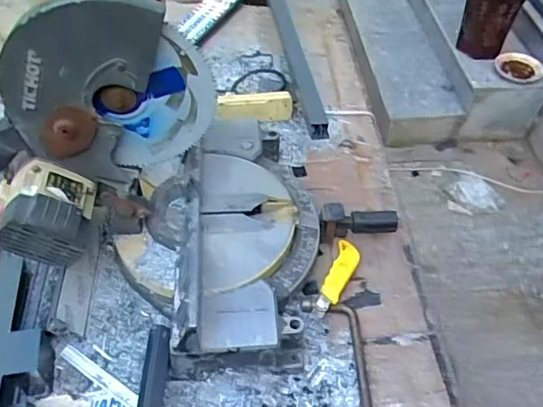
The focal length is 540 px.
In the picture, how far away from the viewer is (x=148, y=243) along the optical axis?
837 millimetres

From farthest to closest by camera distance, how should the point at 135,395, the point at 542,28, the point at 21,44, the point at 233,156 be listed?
the point at 542,28
the point at 233,156
the point at 135,395
the point at 21,44

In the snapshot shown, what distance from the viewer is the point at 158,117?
2.372 feet

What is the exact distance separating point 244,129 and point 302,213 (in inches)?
8.41

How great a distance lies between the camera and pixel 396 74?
237.8 centimetres

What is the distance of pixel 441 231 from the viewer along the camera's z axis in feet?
6.208

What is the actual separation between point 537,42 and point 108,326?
2.225 meters

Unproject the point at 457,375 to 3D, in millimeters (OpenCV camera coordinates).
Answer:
(522, 483, 1510)

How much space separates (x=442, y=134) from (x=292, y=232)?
1.554 metres

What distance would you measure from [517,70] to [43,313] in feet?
6.666

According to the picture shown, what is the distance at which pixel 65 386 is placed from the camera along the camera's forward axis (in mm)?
753

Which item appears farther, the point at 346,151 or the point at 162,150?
the point at 346,151

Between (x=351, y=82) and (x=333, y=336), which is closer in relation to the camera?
(x=333, y=336)

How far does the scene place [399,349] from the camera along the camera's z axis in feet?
2.629

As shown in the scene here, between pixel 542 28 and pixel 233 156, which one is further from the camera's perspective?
pixel 542 28

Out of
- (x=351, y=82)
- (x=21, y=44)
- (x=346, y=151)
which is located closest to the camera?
(x=21, y=44)

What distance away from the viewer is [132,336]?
2.622 ft

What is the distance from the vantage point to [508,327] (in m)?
1.631

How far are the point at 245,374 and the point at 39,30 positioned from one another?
0.519 metres

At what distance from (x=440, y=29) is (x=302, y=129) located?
1.713m

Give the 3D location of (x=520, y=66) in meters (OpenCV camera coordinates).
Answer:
(1.013, -0.559, 2.187)

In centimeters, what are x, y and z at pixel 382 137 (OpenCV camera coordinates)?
(48.0, -28.5, 232.2)

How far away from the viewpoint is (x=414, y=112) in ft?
7.203
